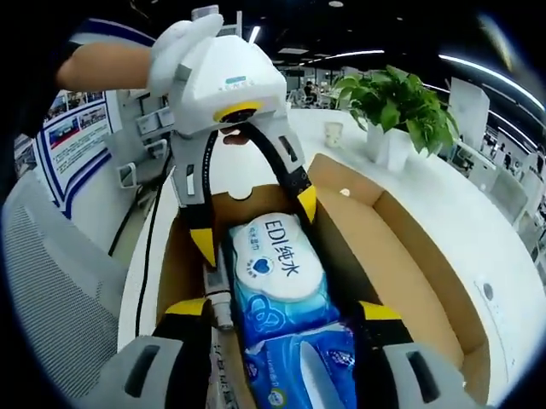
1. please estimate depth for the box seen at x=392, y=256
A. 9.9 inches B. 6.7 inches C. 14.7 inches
B
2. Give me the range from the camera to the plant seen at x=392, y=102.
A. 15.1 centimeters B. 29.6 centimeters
B
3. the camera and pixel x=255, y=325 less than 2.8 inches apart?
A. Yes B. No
B
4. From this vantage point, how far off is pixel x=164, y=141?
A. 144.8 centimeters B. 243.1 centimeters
A
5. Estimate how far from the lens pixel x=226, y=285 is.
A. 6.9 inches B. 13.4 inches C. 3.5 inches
A
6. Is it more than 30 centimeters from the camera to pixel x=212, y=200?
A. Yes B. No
B
